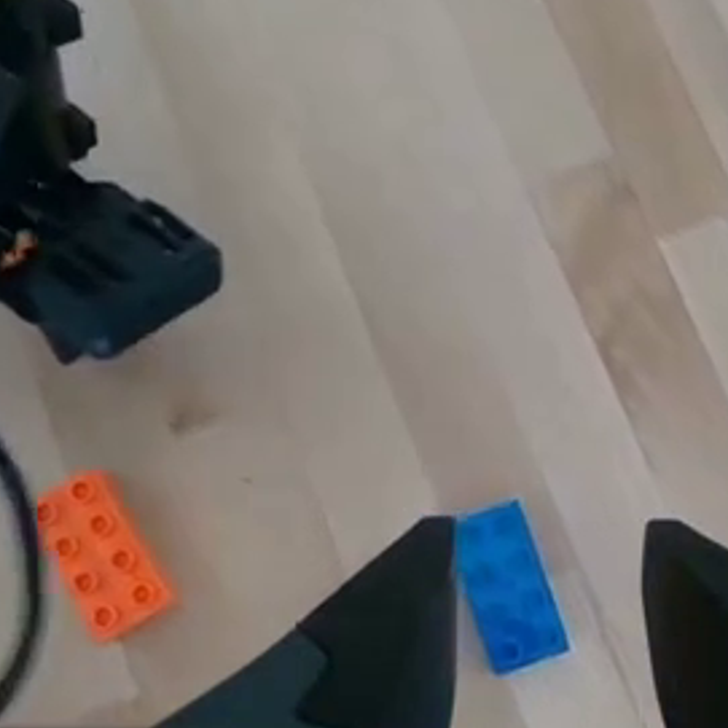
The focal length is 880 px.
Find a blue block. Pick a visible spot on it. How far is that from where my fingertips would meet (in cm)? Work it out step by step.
Where the fingertips would meet: at (543, 583), depth ~ 10.9 cm
Blue block: at (501, 570), depth ~ 35.7 cm
Forward = object depth - fingertip depth = 35.7 - 10.9 = 24.8 cm
Right of the fingertips ~ 0.7 cm
Down from the fingertips ~ 3.7 cm
Straight-line distance = sqrt(forward**2 + right**2 + down**2) = sqrt(24.8**2 + 0.7**2 + 3.7**2) = 25.1 cm
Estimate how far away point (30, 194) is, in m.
0.280
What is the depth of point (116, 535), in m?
0.344
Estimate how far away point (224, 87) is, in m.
0.407
